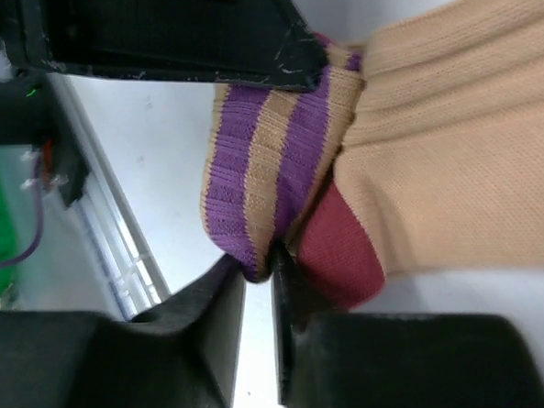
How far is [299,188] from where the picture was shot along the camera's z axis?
127mm

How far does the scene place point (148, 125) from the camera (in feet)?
0.780

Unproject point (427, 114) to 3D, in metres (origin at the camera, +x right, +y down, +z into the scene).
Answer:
(0.047, -0.027, 0.109)

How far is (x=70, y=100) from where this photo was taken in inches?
12.93

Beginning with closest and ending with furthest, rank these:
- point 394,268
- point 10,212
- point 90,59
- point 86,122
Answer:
point 90,59
point 394,268
point 86,122
point 10,212

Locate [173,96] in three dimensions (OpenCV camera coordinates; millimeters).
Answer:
(-58, -63, 211)

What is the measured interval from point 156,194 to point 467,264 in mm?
195

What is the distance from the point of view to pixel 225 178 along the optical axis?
0.126 meters

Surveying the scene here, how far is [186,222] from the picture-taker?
0.223m

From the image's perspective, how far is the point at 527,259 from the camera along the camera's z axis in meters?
0.098

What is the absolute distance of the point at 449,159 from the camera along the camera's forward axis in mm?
105

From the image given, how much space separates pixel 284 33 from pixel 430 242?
0.260ft

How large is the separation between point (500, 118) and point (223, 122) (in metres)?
0.084

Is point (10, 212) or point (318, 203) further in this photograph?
point (10, 212)

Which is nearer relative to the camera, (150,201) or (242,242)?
(242,242)

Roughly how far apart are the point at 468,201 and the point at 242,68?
7.8 cm

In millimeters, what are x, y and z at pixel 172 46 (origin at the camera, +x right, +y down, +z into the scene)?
(-29, -46, 104)

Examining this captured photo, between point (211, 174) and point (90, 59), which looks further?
point (211, 174)

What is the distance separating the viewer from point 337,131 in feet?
0.406

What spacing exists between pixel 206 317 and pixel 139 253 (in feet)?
0.678

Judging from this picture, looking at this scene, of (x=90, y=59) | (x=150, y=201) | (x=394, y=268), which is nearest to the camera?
(x=90, y=59)

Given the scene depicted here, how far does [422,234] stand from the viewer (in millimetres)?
114

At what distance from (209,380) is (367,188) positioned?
2.95 inches
